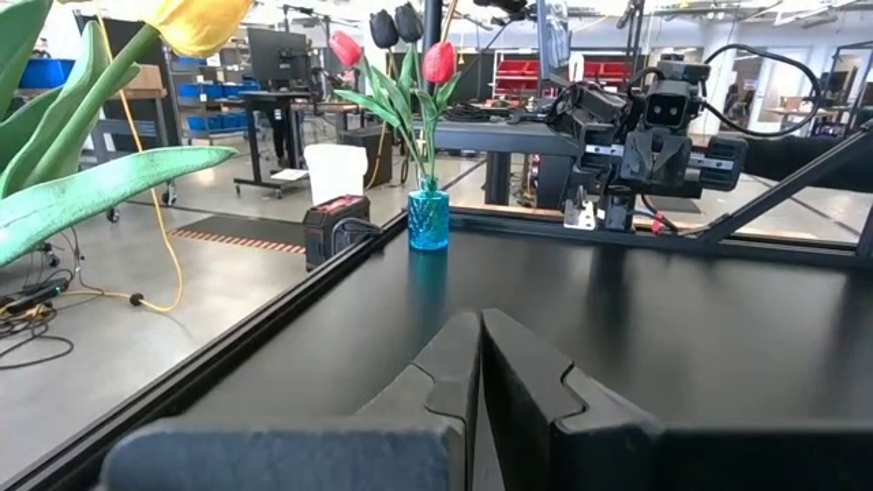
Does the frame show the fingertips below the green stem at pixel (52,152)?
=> Yes.
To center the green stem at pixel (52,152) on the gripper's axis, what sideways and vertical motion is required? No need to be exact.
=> It's 0.15 meters to the left and 0.04 meters up.
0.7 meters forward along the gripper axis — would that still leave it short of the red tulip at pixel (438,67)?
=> no
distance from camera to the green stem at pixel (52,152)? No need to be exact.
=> That's 0.15 meters.
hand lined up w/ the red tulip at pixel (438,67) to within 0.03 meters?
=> no
